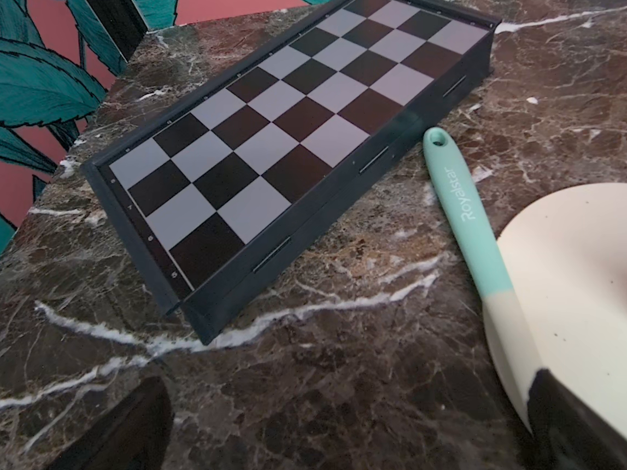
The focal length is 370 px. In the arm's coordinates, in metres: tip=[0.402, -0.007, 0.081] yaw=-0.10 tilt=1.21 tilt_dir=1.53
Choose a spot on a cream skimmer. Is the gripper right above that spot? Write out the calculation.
Cream skimmer: at (466, 204)
Going straight down, the gripper lands at: (375, 444)
Error right in the image ≈ 0.054 m
Error up in the image ≈ 0.094 m
Image right, in the arm's axes = (cos(yaw), sin(yaw)) = (cos(-0.10), sin(-0.10)) = (0.995, -0.100)
Image up, in the arm's axes = (-sin(yaw), cos(yaw)) = (0.100, 0.995)
Move = error right × image right + error up × image up = 0.054 × (0.995, -0.100) + 0.094 × (0.100, 0.995) = (0.063, 0.088) m
Goal = tip + move = (0.402, -0.007) + (0.063, 0.088) = (0.465, 0.081) m
Length of the move = √(0.063² + 0.088²) = 0.108 m
Lined up (within 0.02 m)? 0.108 ≥ 0.02, so no
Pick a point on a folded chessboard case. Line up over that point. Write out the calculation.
Folded chessboard case: at (284, 135)
Going straight down, the gripper lands at: (375, 444)
Error right in the image ≈ -0.040 m
Error up in the image ≈ 0.134 m
Image right, in the arm's axes = (cos(yaw), sin(yaw)) = (cos(-0.10), sin(-0.10)) = (0.995, -0.100)
Image up, in the arm's axes = (-sin(yaw), cos(yaw)) = (0.100, 0.995)
Move = error right × image right + error up × image up = -0.040 × (0.995, -0.100) + 0.134 × (0.100, 0.995) = (-0.026, 0.137) m
Goal = tip + move = (0.402, -0.007) + (-0.026, 0.137) = (0.376, 0.130) m
Length of the move = √((-0.026)² + 0.137²) = 0.139 m
Already lined up (within 0.02 m)? 0.139 ≥ 0.02, so no
